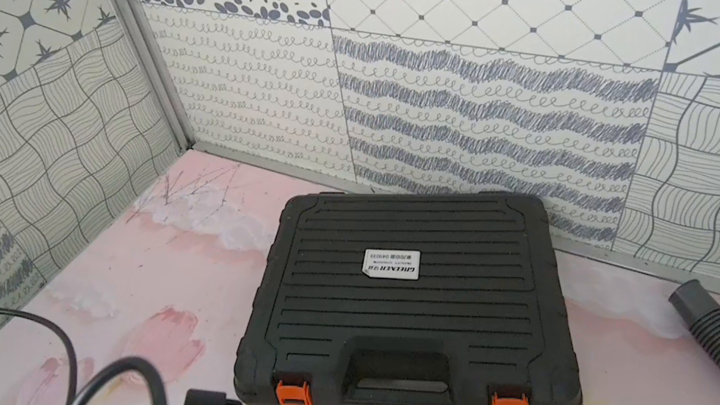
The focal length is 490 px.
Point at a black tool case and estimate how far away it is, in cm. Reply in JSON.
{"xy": [450, 340], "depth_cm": 53.1}
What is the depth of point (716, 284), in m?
0.641
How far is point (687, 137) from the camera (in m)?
0.558
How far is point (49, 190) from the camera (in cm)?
79.6
